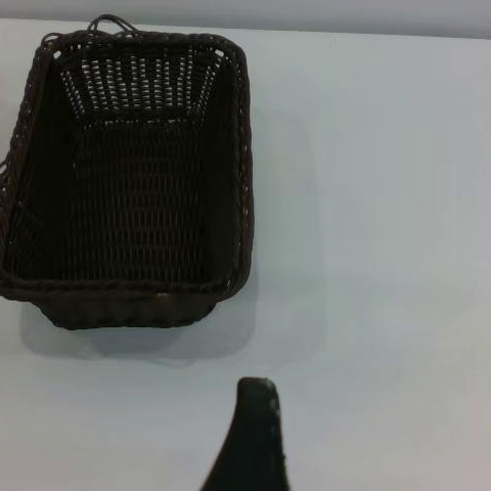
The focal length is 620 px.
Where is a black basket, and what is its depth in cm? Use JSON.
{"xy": [128, 185], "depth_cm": 59.9}
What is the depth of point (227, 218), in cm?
49.3
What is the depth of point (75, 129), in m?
0.632
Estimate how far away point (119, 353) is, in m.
0.511
